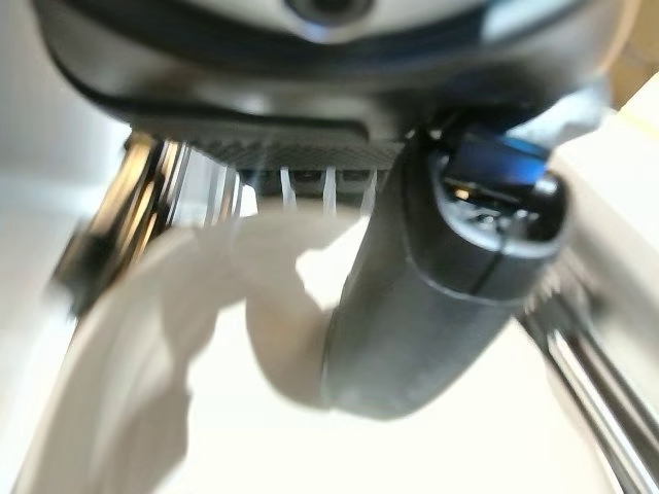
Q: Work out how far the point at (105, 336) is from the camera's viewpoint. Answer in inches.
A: About 4.4 in.
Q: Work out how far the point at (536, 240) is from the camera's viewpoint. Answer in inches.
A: About 2.0 in.
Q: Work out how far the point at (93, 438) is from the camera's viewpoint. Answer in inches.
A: About 4.1 in.
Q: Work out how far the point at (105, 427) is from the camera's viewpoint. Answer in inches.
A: About 4.2 in.
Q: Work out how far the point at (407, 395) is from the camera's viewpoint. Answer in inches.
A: About 3.3 in.
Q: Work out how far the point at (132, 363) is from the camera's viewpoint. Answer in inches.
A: About 4.5 in.
